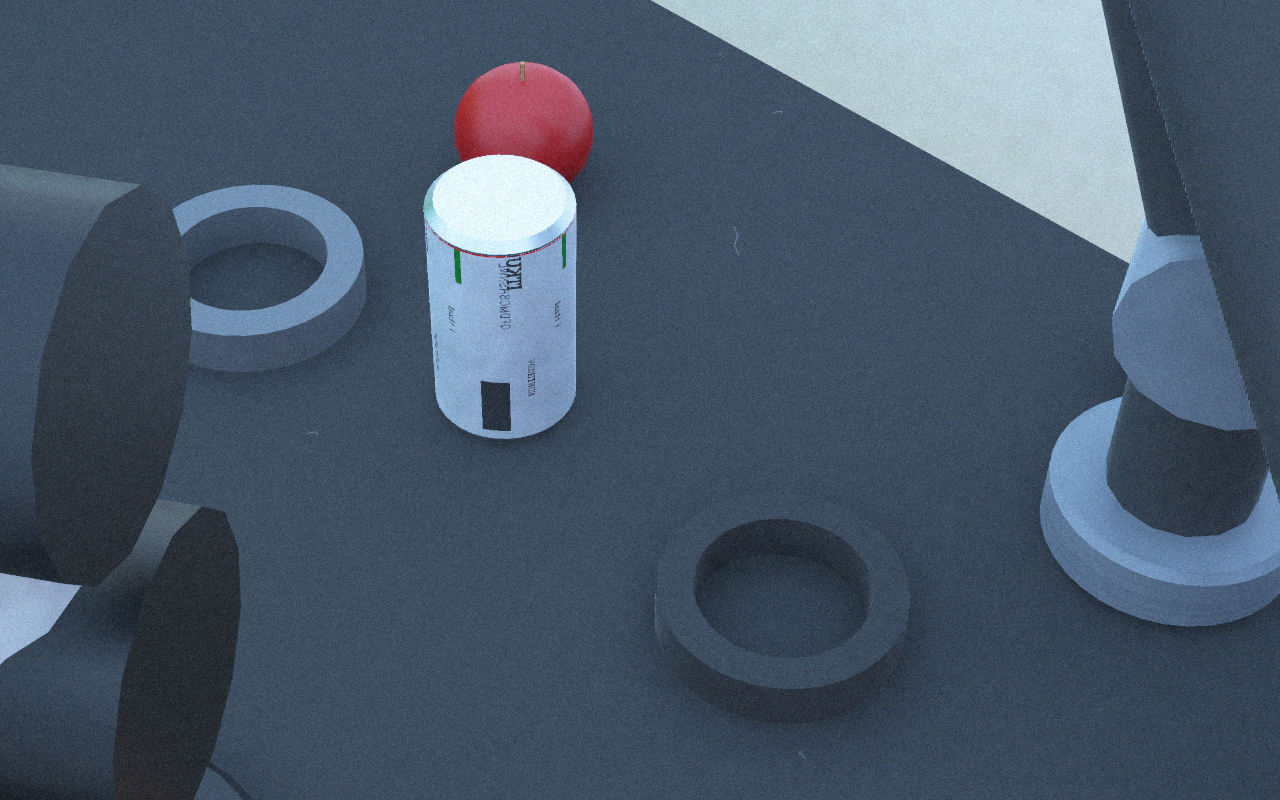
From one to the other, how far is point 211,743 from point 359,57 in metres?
0.572

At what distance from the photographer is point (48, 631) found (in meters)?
0.612

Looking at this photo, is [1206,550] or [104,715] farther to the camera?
[1206,550]

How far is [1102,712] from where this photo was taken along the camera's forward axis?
34.65 inches

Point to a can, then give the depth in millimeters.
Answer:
(502, 295), 911 millimeters

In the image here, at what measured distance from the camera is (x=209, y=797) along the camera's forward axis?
800 millimetres

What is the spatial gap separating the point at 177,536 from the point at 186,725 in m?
0.073

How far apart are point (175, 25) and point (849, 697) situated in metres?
0.587

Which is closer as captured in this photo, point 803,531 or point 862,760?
point 862,760

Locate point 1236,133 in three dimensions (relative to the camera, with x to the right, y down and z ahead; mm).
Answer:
(197, -88, 700)

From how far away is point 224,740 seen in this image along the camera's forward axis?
2.822ft

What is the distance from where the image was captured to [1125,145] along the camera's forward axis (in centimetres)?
150.5

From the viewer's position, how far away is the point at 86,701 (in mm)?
608

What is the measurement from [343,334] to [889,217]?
29.0cm

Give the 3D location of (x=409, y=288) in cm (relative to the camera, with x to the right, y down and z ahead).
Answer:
(-11.5, -5.5, 105.2)

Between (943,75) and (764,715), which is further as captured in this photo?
(943,75)

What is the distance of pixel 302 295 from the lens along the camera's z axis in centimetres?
101.2

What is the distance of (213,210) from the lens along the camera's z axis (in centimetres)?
105.4
